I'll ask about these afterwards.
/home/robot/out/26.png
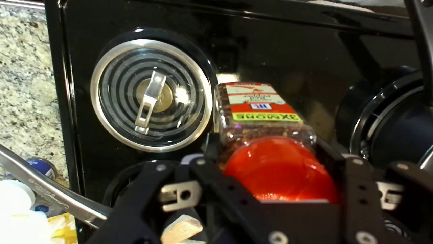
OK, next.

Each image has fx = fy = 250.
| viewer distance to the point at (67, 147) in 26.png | 40.5cm |
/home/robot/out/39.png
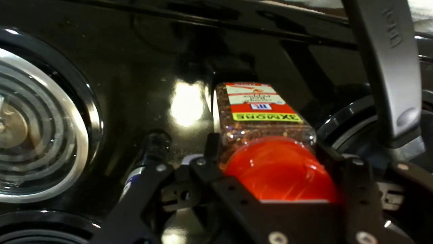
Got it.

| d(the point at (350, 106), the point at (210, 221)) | 25.2cm |
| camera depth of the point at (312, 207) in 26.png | 9.3cm |
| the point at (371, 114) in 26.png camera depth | 40.6cm |
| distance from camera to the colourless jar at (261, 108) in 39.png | 16.7cm |
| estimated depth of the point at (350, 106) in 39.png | 29.3cm |
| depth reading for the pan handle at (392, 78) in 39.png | 17.4cm |
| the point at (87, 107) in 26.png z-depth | 38.1cm |
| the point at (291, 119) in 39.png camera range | 15.4cm |
